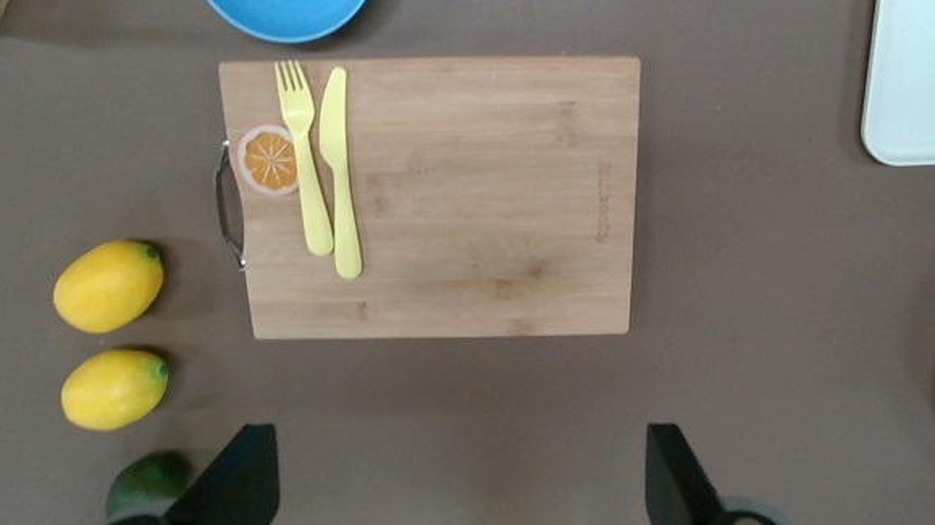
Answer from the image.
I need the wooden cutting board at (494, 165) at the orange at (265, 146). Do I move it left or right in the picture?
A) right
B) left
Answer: B
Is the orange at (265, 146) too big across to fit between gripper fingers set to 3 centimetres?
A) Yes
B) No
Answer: A
